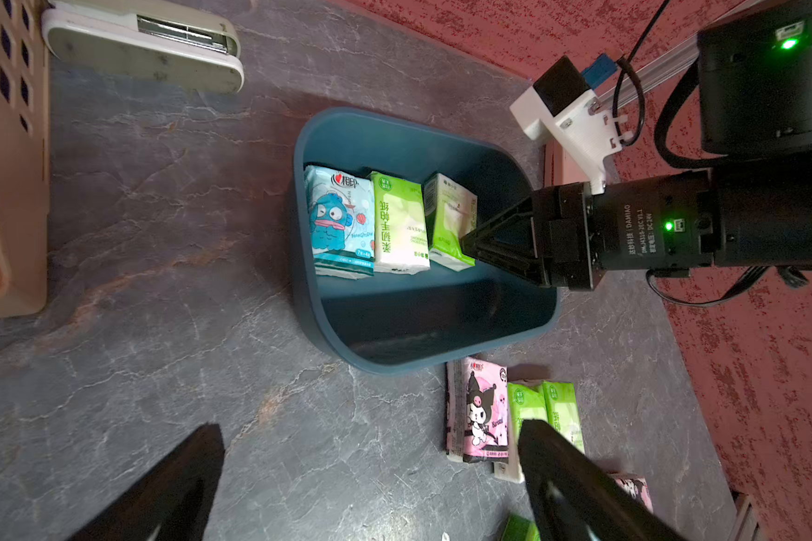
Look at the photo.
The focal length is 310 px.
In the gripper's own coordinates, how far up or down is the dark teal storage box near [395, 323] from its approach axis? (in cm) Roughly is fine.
Down: 7 cm.
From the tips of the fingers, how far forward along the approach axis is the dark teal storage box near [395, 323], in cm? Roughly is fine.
Approx. 15 cm.
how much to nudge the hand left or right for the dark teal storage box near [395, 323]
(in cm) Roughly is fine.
Right: 2 cm.
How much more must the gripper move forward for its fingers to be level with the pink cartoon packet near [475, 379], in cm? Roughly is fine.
Approx. 13 cm.
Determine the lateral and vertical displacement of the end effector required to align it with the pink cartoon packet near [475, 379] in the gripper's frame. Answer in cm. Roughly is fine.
Right: 9 cm, then down: 11 cm.
